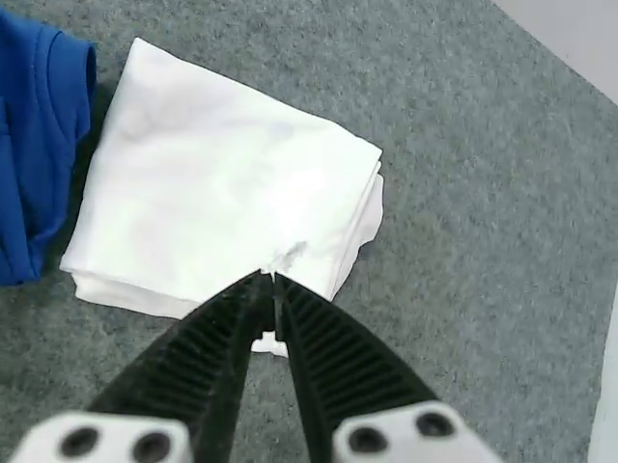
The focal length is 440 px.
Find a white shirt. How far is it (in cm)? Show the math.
Position in the image: (213, 174)
Opposite edges: (91, 162), (355, 256)
Size in the image = √((355 − 91)² + (256 − 162)²) = 280 px
Real size ≈ 16.6 cm
Depth = focal length × real size / size in the image = 440 × 16.6 / 280 = 26.1 cm
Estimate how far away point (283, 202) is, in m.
0.28
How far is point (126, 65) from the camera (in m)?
0.25
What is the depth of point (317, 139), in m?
0.28
